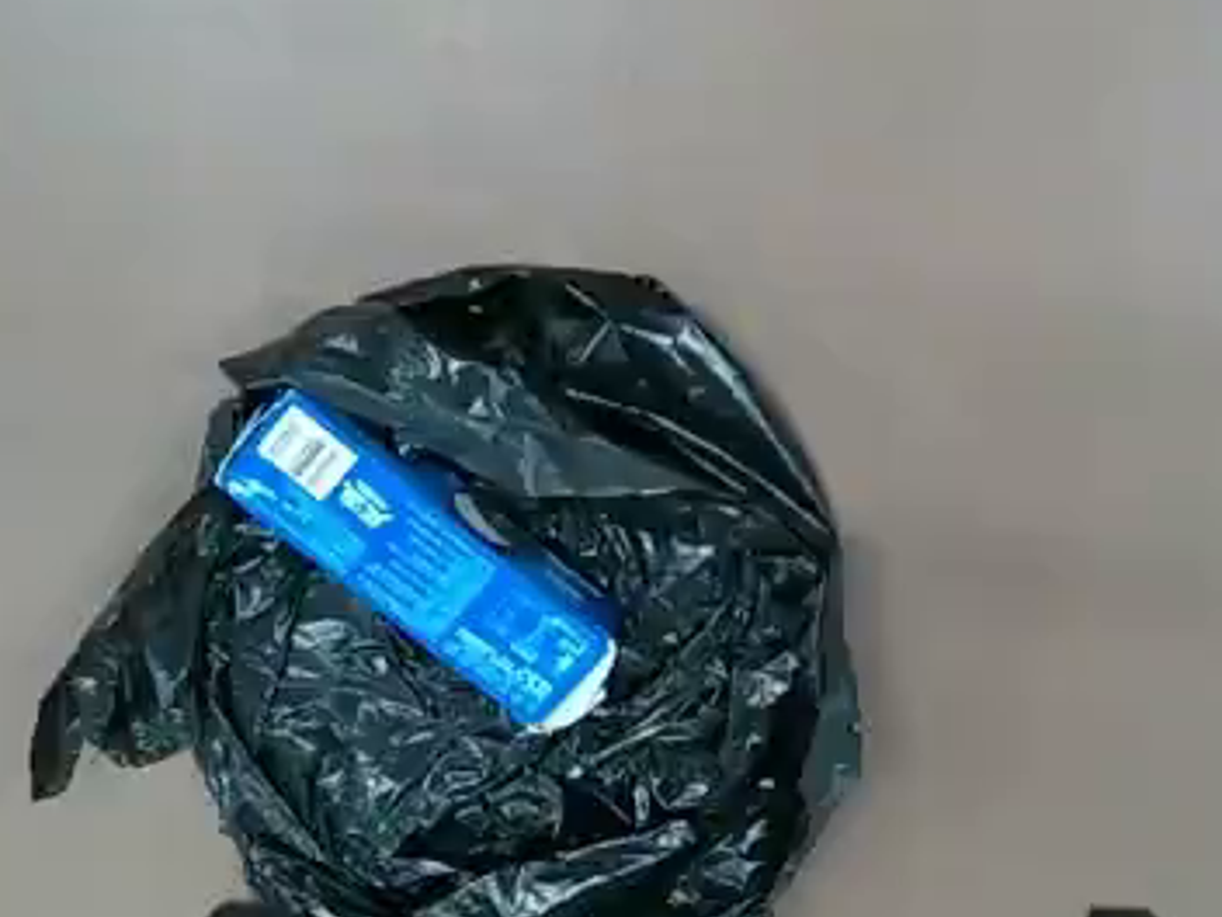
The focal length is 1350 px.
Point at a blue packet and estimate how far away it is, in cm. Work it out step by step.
Location: (414, 560)
Edge pixels: (248, 420), (602, 689)
Size in the image = sqrt((602 - 248)^2 + (689 - 420)^2) = 445 px
Physical size: about 18.8 cm
Depth = focal length * physical size / size in the image = 1350 * 18.8 / 445 = 57.0 cm
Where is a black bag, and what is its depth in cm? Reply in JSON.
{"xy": [449, 831], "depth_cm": 66.0}
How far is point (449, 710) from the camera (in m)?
0.65
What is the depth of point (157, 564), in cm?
60.7
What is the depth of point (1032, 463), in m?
0.63
